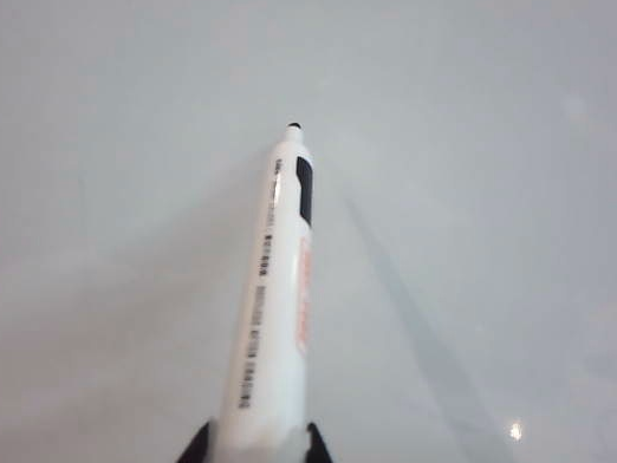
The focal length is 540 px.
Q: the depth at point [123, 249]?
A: I'd estimate 0.240 metres.
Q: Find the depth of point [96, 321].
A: Point [96, 321] sits about 0.251 metres away.
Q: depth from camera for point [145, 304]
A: Close to 0.241 metres.
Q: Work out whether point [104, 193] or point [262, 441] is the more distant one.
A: Point [104, 193] is the more distant one.
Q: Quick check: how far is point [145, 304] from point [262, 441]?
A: roughly 0.164 metres
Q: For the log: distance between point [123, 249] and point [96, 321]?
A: roughly 0.039 metres
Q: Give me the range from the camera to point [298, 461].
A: The camera is 0.090 metres from point [298, 461].
